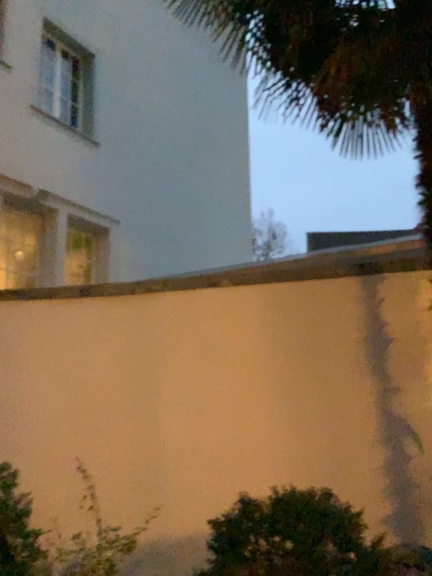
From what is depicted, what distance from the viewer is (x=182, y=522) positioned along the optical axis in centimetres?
400

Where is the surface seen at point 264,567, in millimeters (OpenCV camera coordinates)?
(189, 1095, 2413)

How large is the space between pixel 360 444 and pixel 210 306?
4.50 feet

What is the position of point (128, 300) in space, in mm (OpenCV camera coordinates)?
(-651, 93, 4537)

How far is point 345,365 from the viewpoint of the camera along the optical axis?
4.02 m

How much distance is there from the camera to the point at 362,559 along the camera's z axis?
2.41 m

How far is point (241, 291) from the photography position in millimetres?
4305

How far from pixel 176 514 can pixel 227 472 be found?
423mm

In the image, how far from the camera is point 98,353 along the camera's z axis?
4545mm

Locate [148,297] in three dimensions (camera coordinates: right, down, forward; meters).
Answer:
(-0.50, 0.07, 4.50)

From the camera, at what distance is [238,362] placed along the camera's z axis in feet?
13.9

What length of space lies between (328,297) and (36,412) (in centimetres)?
231

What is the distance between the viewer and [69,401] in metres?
4.50

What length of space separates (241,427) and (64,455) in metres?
1.30

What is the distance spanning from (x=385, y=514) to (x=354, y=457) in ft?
1.19

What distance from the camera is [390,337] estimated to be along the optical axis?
3970 millimetres

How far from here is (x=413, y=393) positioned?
12.7 ft
